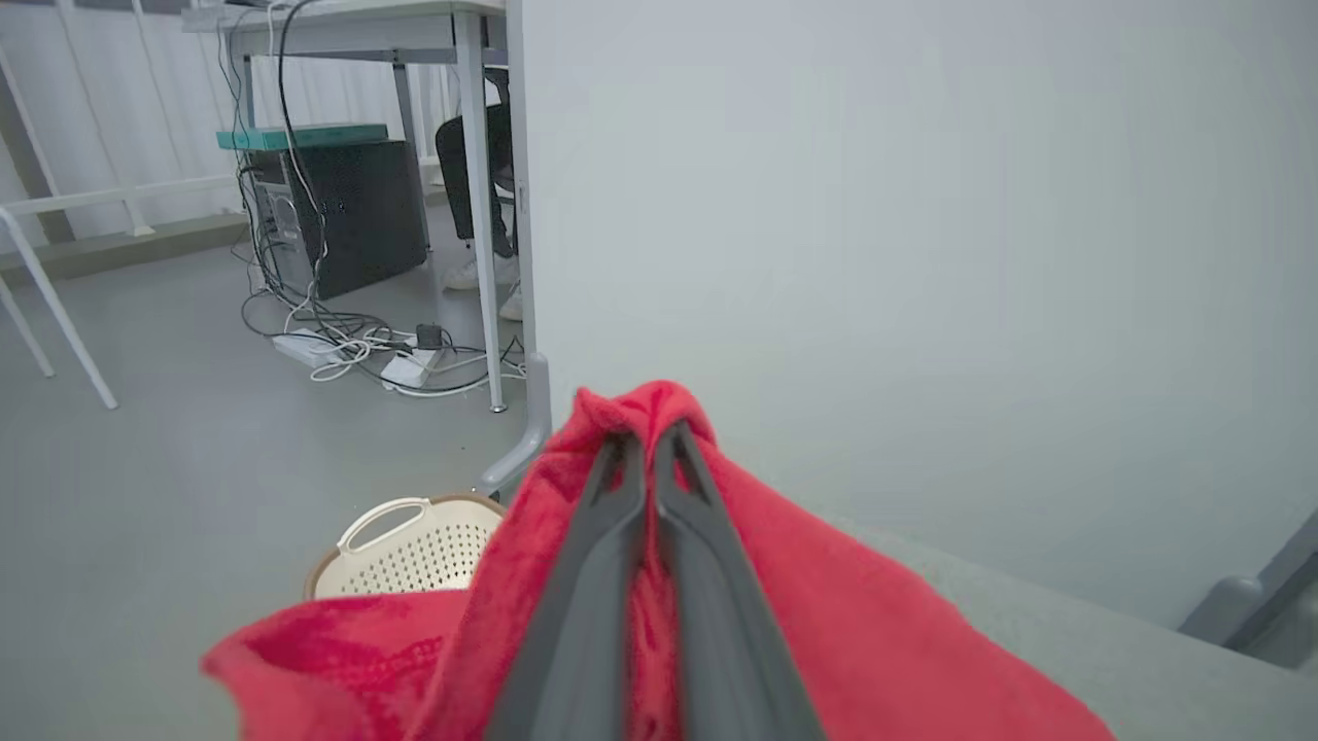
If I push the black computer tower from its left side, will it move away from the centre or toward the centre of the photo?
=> toward the centre
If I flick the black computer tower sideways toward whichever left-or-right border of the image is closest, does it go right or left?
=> left
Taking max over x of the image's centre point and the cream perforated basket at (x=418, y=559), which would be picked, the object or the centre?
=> the centre
